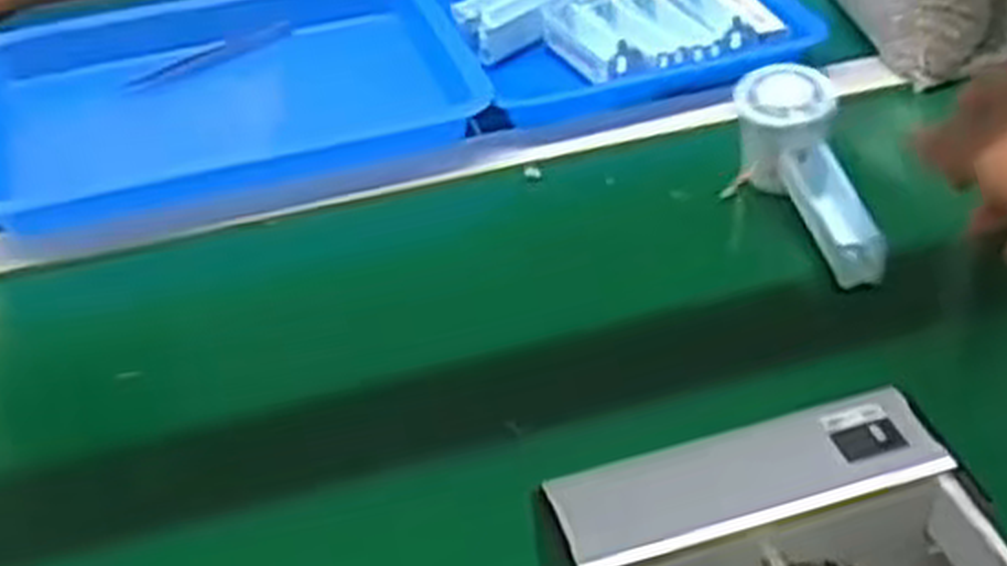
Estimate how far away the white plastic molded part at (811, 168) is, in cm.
74.3
